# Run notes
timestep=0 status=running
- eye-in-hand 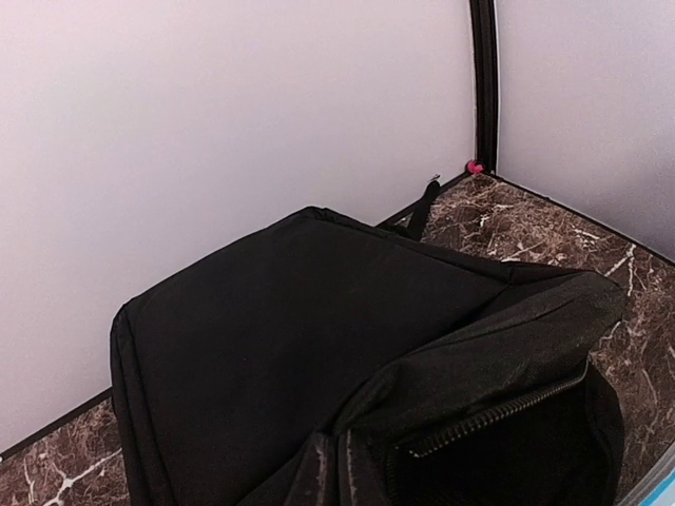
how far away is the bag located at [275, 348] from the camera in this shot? The bag located at [275, 348] has a depth from the camera of 12.6 inches.
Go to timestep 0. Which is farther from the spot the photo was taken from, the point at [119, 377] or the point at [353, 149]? Of the point at [119, 377] and the point at [353, 149], the one farther from the camera is the point at [353, 149].
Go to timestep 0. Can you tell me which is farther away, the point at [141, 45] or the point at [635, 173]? Comparing the point at [141, 45] with the point at [635, 173], the object at greater depth is the point at [635, 173].
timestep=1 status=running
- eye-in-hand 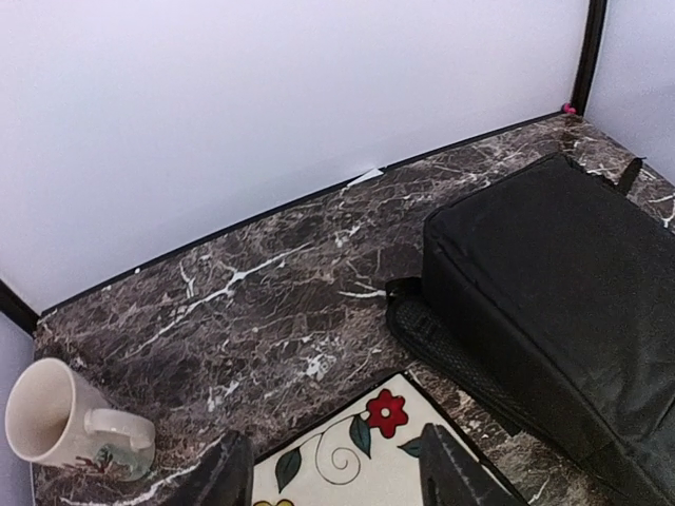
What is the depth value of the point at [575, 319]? The scene depth at the point at [575, 319] is 9.5 inches.
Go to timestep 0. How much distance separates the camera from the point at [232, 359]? The point at [232, 359] lies at roughly 12.5 inches from the camera.
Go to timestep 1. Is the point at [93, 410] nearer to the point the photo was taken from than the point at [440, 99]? yes
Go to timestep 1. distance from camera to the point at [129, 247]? In camera coordinates, the point at [129, 247] has a depth of 19.1 inches.
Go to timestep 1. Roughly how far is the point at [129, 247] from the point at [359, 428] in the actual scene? In the real scene, the point at [129, 247] and the point at [359, 428] are separated by 16.1 inches, point to point.
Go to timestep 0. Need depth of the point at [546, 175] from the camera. The point at [546, 175] has a depth from the camera of 21.1 inches.
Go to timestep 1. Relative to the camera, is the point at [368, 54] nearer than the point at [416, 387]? no
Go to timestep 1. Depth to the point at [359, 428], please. Relative to the camera, the point at [359, 428] sits at a depth of 11.8 inches.
